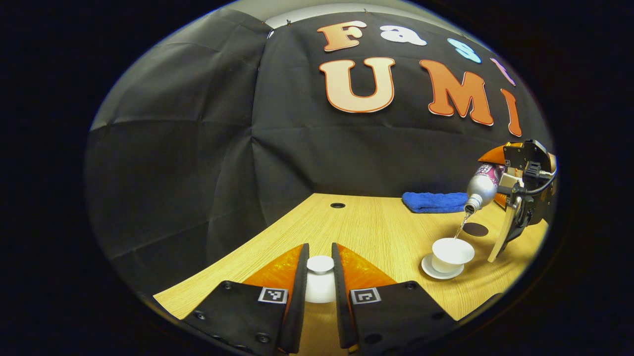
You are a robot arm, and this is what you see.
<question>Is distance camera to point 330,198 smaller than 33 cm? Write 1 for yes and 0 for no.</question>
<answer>0</answer>
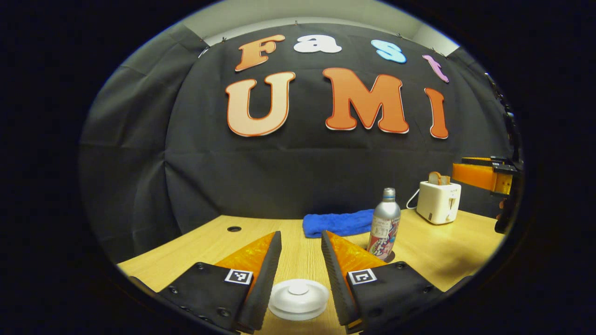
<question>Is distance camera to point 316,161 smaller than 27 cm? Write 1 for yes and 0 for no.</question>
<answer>0</answer>
